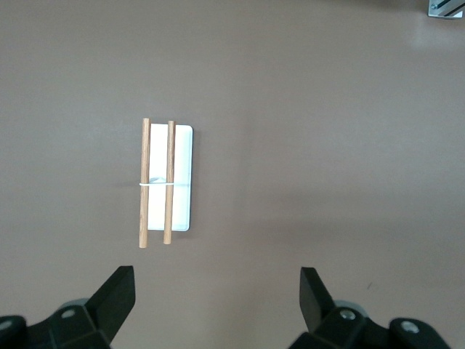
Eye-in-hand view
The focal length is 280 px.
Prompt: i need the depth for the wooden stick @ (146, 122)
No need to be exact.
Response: 50 centimeters.

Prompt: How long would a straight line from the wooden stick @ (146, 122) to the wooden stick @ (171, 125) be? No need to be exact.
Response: 5 centimeters.

